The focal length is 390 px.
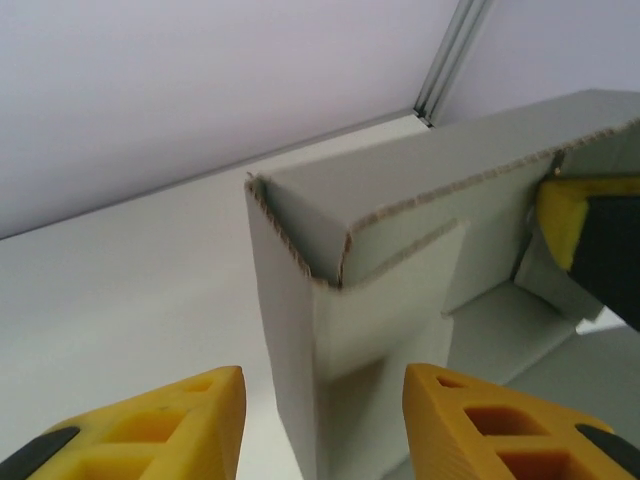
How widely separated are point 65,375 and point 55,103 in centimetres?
25.3

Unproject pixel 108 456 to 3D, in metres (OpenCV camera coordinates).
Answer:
(-0.031, 0.032, 0.058)

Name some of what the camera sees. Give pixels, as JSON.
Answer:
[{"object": "paper box", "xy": [399, 200]}]

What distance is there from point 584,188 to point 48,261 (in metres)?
0.477

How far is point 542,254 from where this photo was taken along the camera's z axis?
19.1 centimetres

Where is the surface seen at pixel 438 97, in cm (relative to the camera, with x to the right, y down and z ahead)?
(22.9, -26.8, 73.5)

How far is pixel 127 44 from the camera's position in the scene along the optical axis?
1.182 feet

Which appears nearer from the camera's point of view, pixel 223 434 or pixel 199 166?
pixel 223 434

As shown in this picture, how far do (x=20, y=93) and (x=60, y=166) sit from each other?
0.091 meters

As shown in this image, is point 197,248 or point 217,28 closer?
point 217,28

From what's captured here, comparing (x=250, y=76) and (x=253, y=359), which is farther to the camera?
(x=250, y=76)

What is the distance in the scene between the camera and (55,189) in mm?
435

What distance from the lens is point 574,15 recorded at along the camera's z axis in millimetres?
528

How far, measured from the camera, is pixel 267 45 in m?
0.449

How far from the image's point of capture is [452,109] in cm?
73.9

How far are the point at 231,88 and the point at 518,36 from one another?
452 mm

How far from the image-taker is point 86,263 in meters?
0.425

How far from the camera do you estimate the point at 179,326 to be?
1.328 ft
